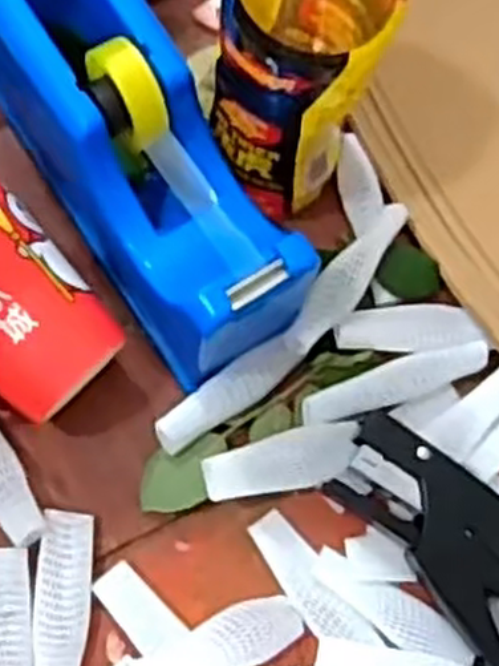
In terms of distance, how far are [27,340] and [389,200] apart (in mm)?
203

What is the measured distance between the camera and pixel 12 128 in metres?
0.53

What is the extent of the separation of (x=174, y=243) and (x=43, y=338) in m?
0.07

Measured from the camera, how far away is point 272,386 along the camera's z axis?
0.49 metres

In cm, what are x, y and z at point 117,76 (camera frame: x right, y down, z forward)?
(-5.6, -10.6, 43.5)

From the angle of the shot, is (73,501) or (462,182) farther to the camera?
(462,182)

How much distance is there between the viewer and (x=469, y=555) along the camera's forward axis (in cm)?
47.0

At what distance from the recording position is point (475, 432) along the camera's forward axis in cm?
50.6

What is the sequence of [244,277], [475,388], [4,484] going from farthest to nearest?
[475,388]
[4,484]
[244,277]

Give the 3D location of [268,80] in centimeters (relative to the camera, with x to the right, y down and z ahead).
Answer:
(0.7, -9.7, 40.7)

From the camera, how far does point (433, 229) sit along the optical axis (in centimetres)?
52.5

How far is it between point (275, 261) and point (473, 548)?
0.17m

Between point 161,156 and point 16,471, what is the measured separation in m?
0.16

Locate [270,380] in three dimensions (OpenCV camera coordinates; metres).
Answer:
(0.010, 0.023, 0.490)

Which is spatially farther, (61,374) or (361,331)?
(361,331)

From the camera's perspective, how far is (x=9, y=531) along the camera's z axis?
1.495 ft

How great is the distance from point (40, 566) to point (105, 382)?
96mm

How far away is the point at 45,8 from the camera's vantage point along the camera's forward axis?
465mm

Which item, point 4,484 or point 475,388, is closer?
point 4,484

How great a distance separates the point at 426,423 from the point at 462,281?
7.3cm

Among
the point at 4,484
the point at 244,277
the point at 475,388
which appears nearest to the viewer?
the point at 244,277

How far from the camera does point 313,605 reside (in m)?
0.48

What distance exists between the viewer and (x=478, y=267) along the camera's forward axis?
1.696ft
